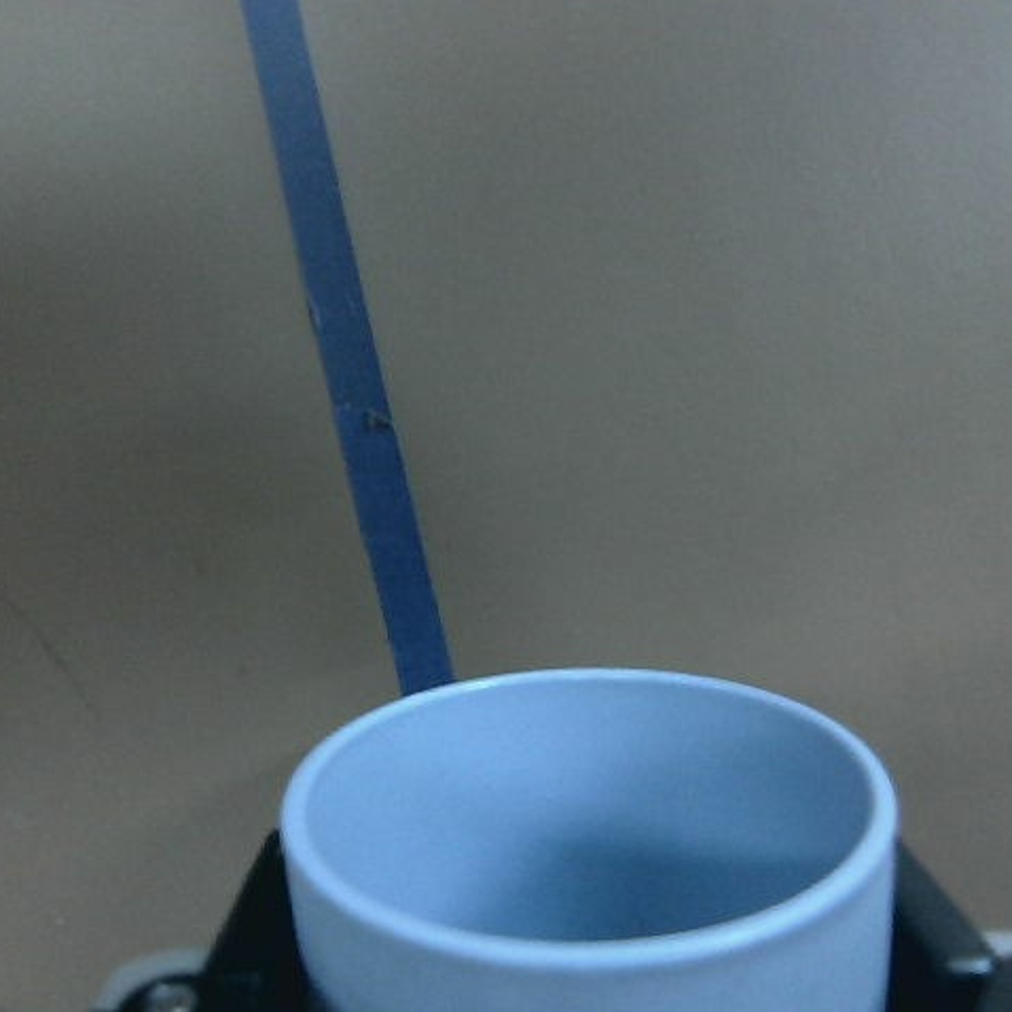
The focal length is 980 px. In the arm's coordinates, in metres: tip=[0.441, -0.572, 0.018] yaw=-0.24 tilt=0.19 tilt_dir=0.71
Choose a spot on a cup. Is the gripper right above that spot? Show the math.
Cup: pixel (549, 841)
Where the gripper would land: (572, 861)
Gap right in the image ≈ -0.004 m
Gap up in the image ≈ 0.002 m
Image right, in the arm's axes = (cos(yaw), sin(yaw)) = (cos(-0.24), sin(-0.24)) = (0.971, -0.238)
Image up, in the arm's axes = (-sin(yaw), cos(yaw)) = (0.238, 0.971)
Move = gap right · image right + gap up · image up = -0.004 · (0.971, -0.238) + 0.002 · (0.238, 0.971) = (-0.003, 0.003) m
Goal = tip + move = (0.441, -0.572) + (-0.003, 0.003) = (0.438, -0.569) m
Distance to move = √((-0.003)² + 0.003²) = 0.004 m
Lined up (within 0.02 m)? 0.004 < 0.02, so yes
